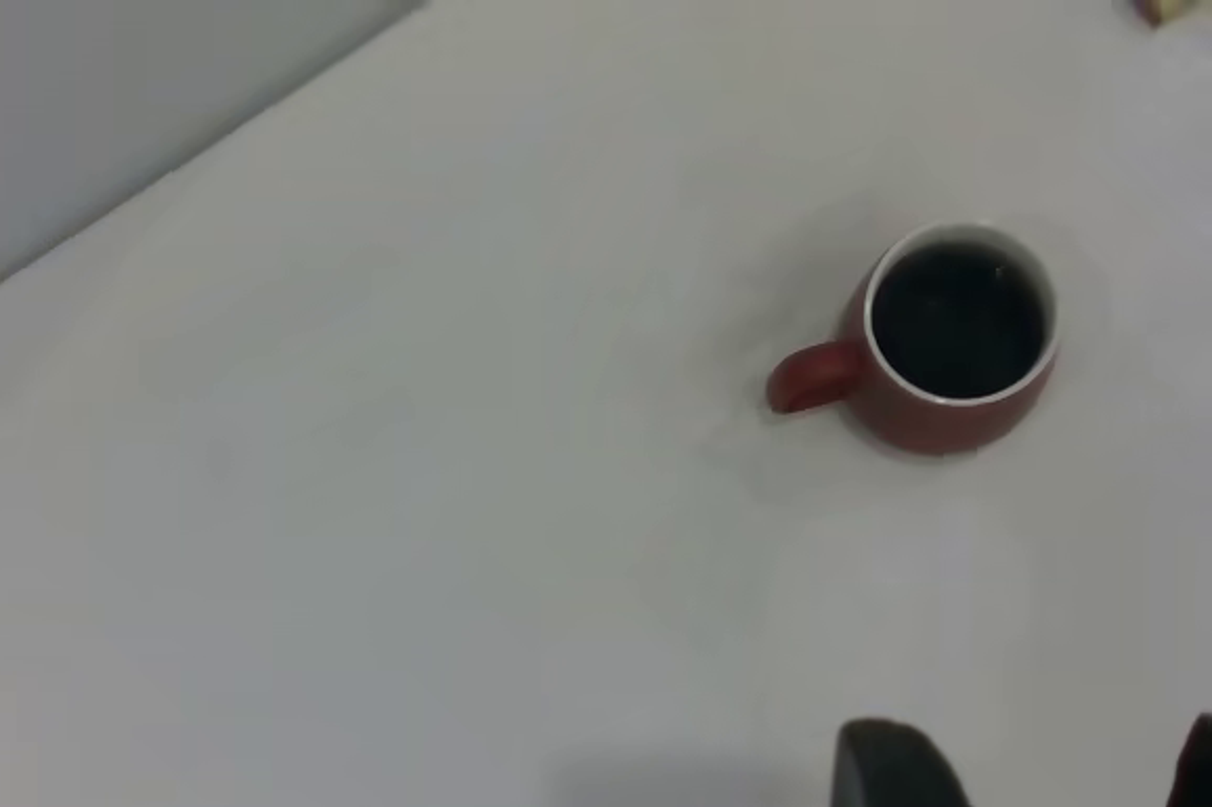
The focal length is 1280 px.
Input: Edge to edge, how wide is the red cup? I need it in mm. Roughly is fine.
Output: That'd be about 104 mm.
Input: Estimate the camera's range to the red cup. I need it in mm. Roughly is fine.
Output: Around 560 mm.
